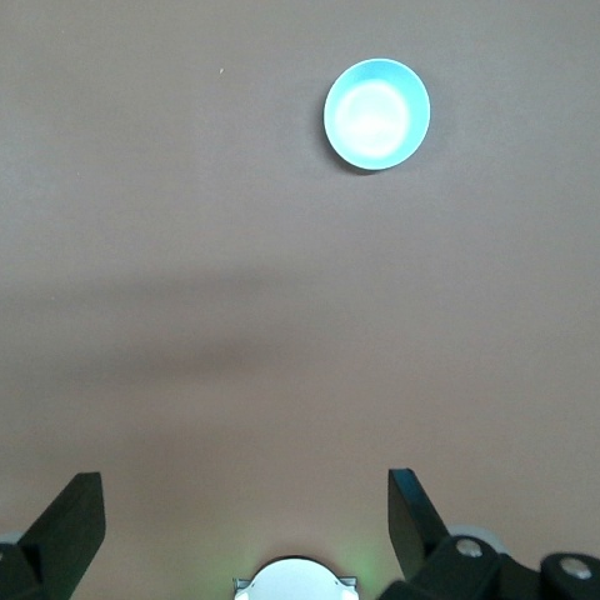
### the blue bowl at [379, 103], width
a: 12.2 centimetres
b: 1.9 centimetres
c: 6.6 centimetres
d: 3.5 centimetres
a

